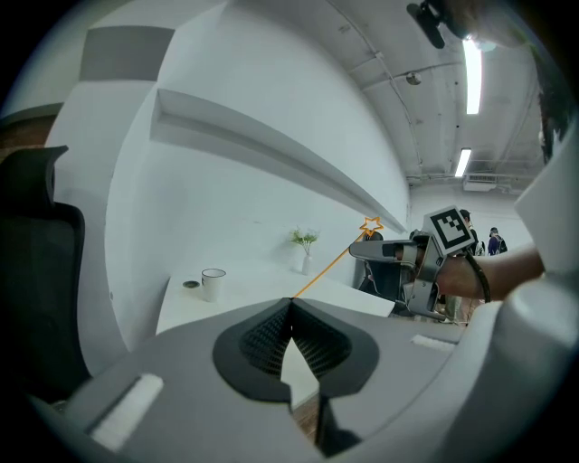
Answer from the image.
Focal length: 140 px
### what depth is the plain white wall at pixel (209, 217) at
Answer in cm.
That's 56 centimeters.

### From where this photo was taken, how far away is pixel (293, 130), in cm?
62 centimeters or so.

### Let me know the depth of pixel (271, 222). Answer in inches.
Roughly 30 inches from the viewpoint.

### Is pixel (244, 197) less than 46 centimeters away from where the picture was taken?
No.

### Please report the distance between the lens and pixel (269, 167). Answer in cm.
Roughly 73 centimeters.

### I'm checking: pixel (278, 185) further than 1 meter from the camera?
No.

